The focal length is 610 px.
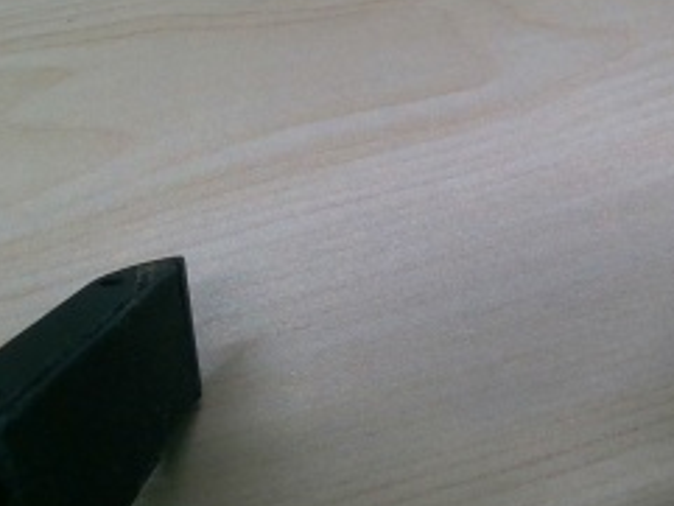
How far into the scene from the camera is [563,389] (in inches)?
3.94

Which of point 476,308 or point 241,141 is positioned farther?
point 241,141

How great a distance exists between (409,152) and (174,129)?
0.163ft

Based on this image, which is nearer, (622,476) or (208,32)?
(622,476)

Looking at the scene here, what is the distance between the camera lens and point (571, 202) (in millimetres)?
114

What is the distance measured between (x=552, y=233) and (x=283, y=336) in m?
0.05

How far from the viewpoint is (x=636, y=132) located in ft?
0.39

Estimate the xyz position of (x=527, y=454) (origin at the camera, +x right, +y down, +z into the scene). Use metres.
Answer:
(0.032, 0.033, 0.097)

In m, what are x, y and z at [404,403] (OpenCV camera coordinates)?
(0.012, 0.026, 0.104)

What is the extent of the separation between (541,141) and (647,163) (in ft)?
0.07

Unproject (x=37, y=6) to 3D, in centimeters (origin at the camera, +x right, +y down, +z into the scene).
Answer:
(-6.9, -5.8, 15.6)

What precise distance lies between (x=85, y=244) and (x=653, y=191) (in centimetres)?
11.1

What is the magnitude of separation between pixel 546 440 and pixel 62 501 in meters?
0.07

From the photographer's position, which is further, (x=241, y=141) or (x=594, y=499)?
(x=241, y=141)

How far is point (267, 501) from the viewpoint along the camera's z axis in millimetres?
102

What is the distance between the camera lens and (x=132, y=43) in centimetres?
14.6

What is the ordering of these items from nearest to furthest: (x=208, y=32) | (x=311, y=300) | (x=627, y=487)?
(x=627, y=487)
(x=311, y=300)
(x=208, y=32)

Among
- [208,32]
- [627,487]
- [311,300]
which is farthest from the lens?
[208,32]

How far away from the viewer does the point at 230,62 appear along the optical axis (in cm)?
14.0

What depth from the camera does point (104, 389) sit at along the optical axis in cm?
7.5

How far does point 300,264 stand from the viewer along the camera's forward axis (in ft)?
0.39

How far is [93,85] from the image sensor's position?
0.468 ft

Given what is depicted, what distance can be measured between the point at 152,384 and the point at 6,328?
0.05 metres
